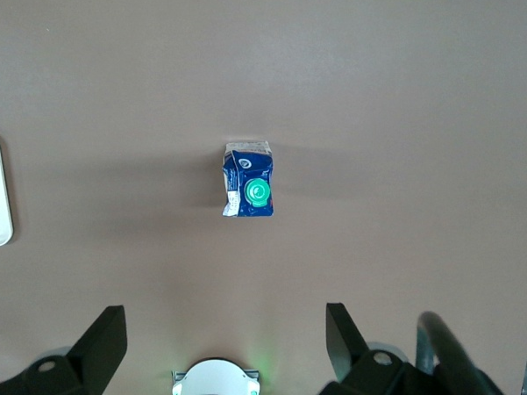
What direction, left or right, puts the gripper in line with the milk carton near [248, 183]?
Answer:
right
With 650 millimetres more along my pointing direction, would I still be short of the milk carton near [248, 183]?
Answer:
No.
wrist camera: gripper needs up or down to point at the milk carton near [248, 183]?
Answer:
up
